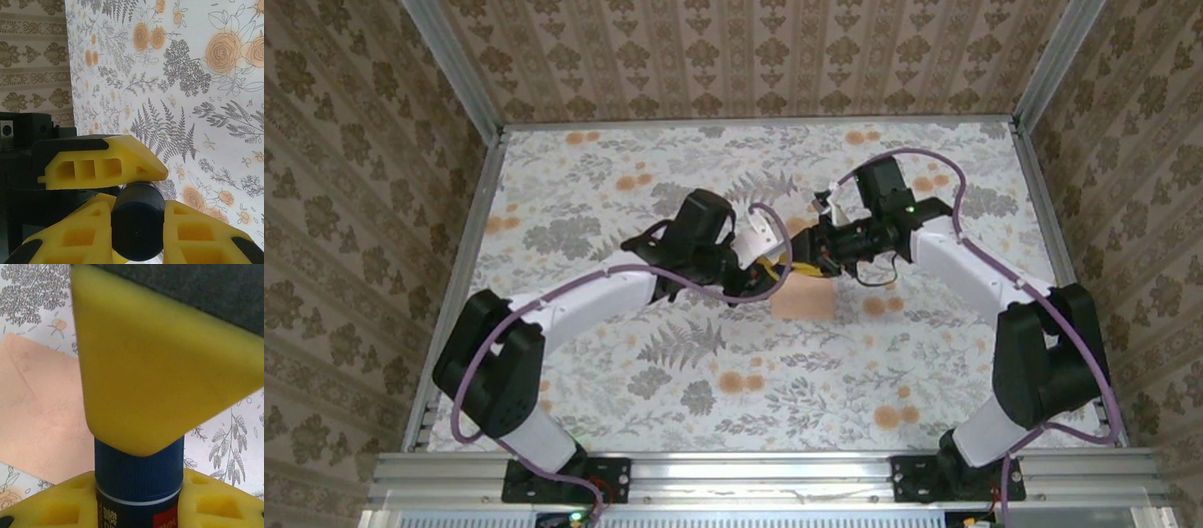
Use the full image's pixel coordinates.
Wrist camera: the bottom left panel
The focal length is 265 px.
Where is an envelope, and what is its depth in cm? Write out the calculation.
Location: (14, 408)
Edges: (8, 464), (57, 351)
Size in pixels = sqrt((57 - 8)**2 + (464 - 351)**2) = 123 px
True size ~ 11.1 cm
Depth = focal length * true size / size in pixels = 265 * 11.1 / 123 = 23.9 cm
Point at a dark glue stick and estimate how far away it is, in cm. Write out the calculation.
Location: (136, 516)
Edges: (96, 494), (179, 494)
Size in pixels = 179 - 96 = 83 px
True size ~ 2.3 cm
Depth = focal length * true size / size in pixels = 265 * 2.3 / 83 = 7.3 cm
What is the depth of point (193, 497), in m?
0.071
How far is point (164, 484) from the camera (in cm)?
6.8
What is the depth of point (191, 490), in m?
0.075
